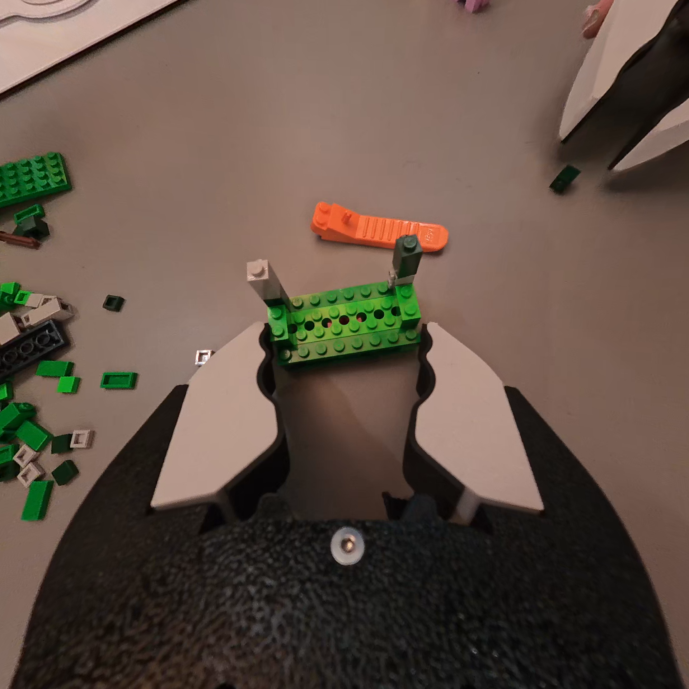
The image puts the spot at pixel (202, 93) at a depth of 8.0 inches.
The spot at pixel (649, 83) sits 7.0 inches from the camera.
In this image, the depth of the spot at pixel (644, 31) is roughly 5.0 inches.
